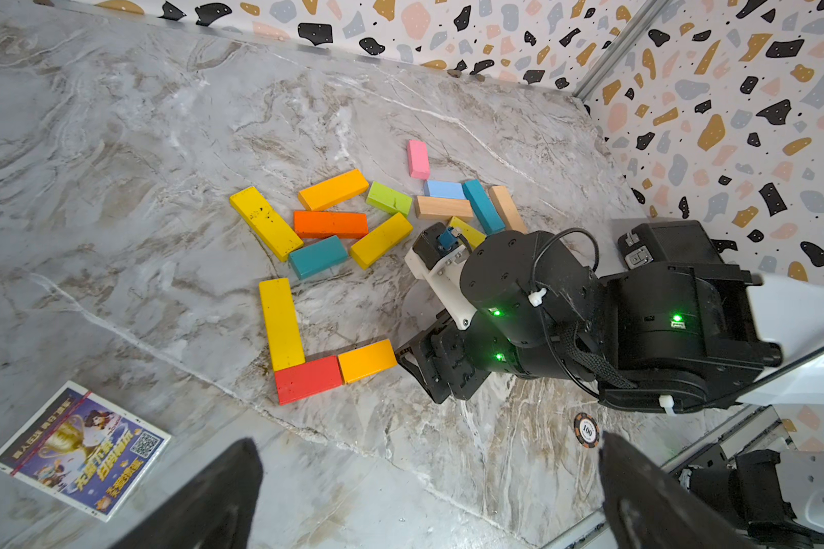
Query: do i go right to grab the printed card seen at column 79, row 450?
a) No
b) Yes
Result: a
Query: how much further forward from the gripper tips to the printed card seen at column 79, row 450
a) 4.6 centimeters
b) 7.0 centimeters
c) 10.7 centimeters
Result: c
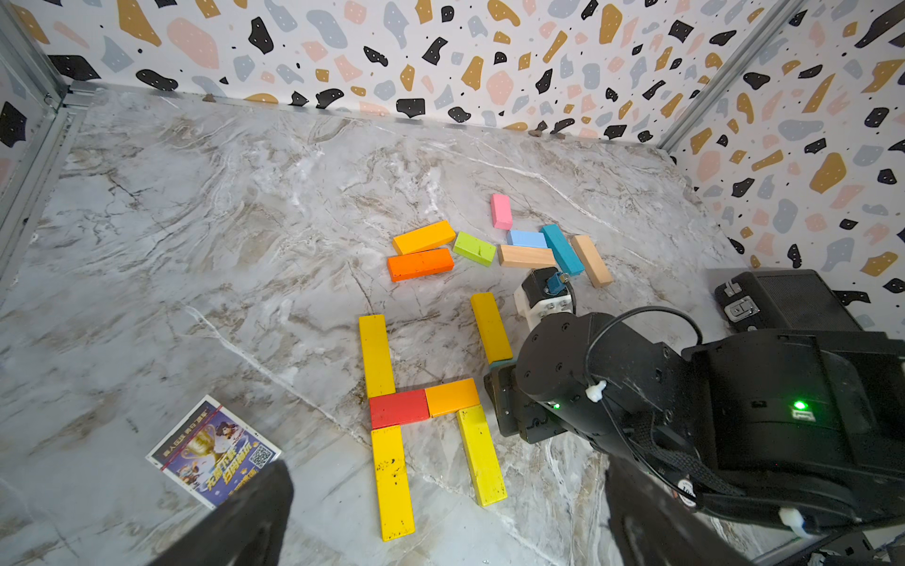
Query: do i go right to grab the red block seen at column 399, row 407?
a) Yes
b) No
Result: b
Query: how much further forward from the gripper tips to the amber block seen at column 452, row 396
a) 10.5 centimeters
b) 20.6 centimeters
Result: b
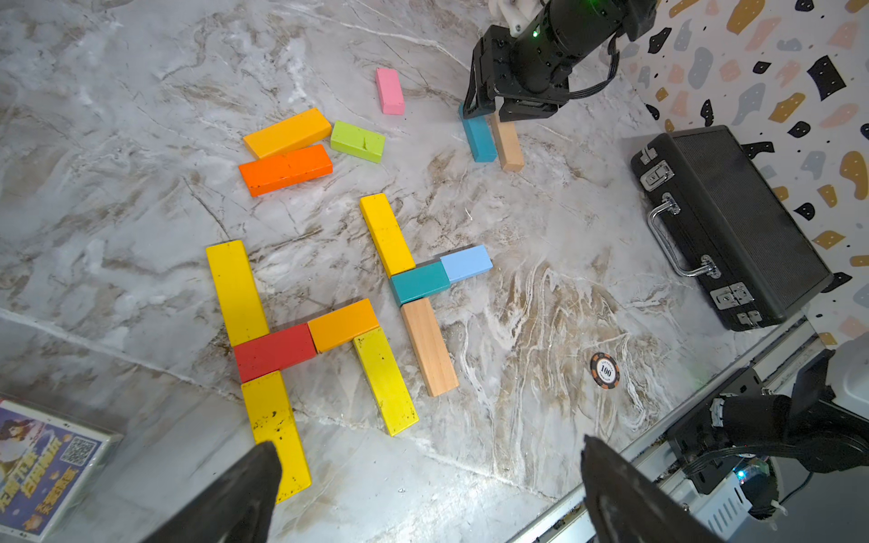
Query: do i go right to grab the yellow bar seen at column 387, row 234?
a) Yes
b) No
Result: b
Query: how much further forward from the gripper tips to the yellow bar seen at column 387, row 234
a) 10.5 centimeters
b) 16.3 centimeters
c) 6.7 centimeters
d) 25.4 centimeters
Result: d
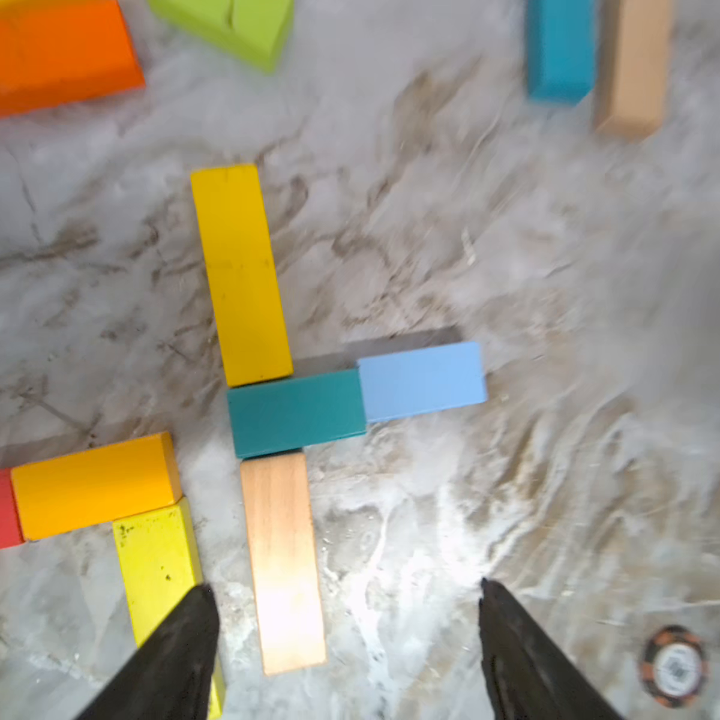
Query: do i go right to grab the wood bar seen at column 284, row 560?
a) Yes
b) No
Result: b
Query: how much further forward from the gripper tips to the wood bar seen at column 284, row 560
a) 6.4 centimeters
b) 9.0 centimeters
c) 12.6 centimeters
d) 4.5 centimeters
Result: a
